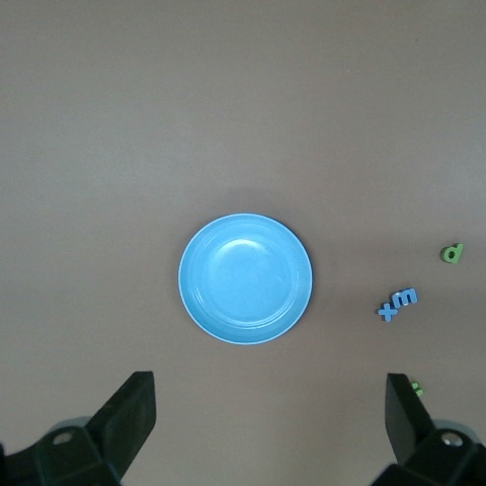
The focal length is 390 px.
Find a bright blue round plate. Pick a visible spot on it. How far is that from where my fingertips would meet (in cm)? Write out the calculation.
Where the fingertips would meet: pixel (270, 395), depth ≈ 16.4 cm
Bright blue round plate: pixel (245, 268), depth ≈ 60.5 cm
Forward = object depth - fingertip depth = 60.5 - 16.4 = 44.1 cm
Right of the fingertips ≈ -6.5 cm
Down from the fingertips ≈ -2.9 cm
Straight-line distance = sqrt(forward^2 + right^2 + down^2) = sqrt(44.1^2 + (-6.5)^2 + (-2.9)^2) = 44.7 cm
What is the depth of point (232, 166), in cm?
59.3
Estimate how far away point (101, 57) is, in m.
0.57
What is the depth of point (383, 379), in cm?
63.4
